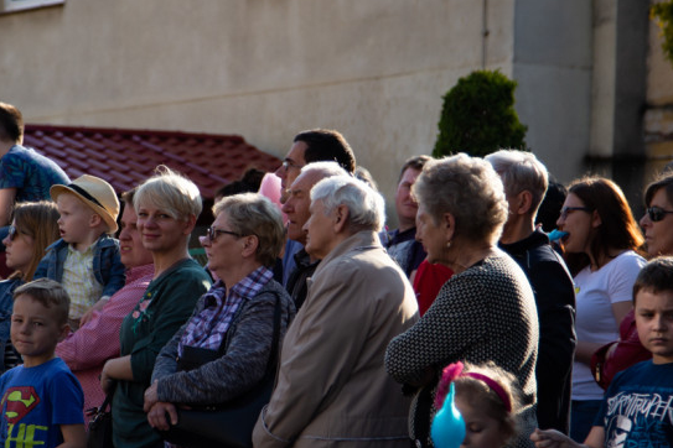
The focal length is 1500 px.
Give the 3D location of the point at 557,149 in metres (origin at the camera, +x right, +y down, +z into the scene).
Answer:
(1.85, -0.63, 12.78)

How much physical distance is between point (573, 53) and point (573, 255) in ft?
20.7

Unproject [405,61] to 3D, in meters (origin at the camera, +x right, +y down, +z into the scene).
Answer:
(0.61, -1.43, 13.35)

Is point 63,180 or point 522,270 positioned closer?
point 522,270

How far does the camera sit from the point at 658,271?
17.0 ft

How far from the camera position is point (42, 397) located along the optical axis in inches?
238

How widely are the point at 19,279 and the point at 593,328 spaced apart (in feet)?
8.62

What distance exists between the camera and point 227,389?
5335 mm

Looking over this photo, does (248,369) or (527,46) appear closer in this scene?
(248,369)

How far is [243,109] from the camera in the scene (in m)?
14.8

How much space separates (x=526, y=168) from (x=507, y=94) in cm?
578

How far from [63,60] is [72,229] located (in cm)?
992

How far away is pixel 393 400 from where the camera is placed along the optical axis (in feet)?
16.6

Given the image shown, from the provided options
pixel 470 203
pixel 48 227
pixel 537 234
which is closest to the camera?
pixel 470 203

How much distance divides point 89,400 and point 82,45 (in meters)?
10.3

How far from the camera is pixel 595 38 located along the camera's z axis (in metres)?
13.0

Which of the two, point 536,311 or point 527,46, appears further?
point 527,46

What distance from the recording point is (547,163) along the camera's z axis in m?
12.6

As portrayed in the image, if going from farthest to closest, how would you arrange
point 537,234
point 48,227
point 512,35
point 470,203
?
point 512,35, point 48,227, point 537,234, point 470,203

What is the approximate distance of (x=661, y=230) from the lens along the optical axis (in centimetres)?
602

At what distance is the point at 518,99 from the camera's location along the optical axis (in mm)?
12470

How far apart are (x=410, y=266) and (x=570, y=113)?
21.1 ft

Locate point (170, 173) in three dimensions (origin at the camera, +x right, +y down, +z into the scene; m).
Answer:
(-0.71, -0.21, 6.37)
